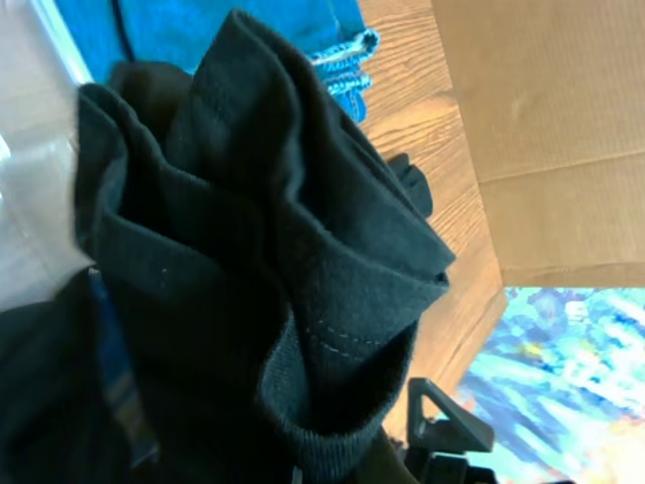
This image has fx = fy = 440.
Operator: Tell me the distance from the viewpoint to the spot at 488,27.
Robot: 65.5 centimetres
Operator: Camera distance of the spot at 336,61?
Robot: 44.0 centimetres
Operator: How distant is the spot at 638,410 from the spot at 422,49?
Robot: 74.8 centimetres
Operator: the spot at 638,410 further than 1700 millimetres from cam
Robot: no
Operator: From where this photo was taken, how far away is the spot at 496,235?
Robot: 80.4 centimetres
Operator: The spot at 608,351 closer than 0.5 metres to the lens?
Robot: no
